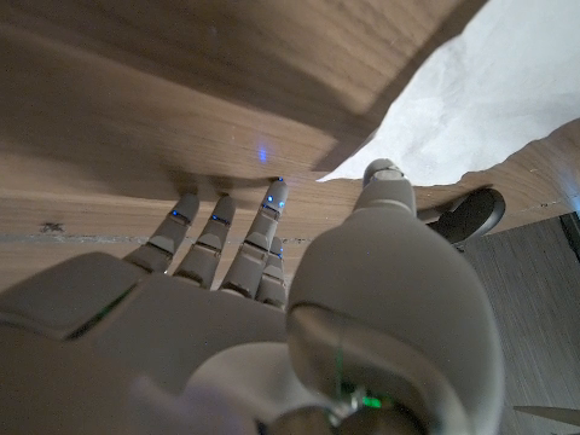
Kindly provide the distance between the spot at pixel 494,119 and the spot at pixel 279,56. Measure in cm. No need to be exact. 14 cm
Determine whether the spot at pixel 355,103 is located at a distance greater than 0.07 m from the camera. Yes
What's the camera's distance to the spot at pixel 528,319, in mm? 1302 mm
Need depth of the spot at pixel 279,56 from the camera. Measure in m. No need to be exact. 0.10 m
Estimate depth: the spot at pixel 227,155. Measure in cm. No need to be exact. 15 cm
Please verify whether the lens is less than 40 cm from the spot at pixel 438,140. Yes
